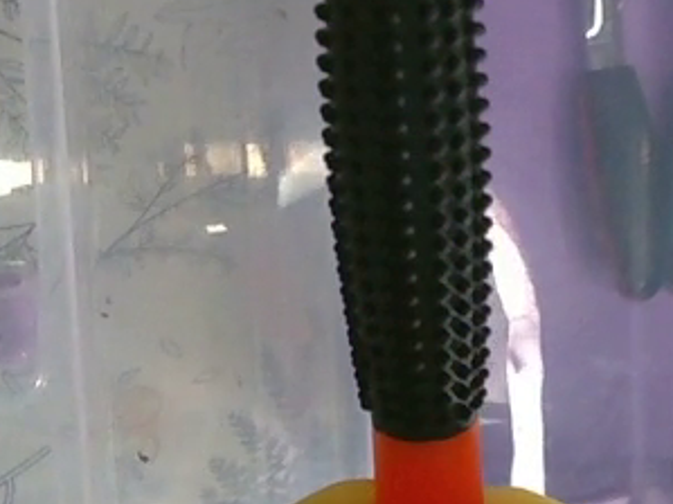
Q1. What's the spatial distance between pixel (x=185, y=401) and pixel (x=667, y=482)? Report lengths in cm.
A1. 15.5

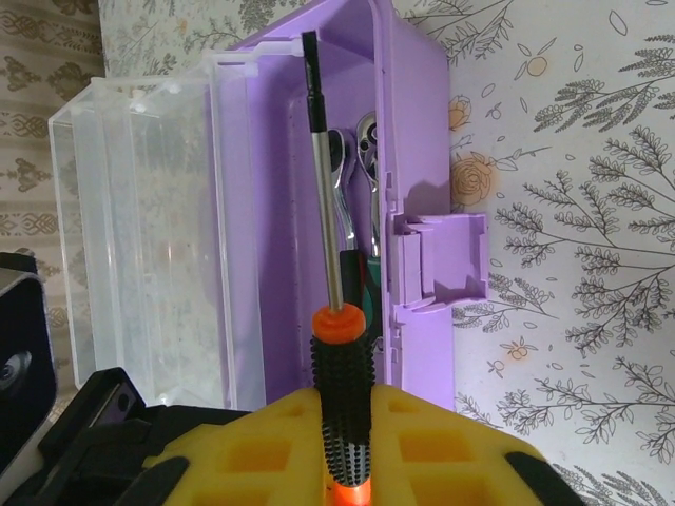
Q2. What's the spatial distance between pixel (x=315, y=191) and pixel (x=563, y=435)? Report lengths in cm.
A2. 21.9

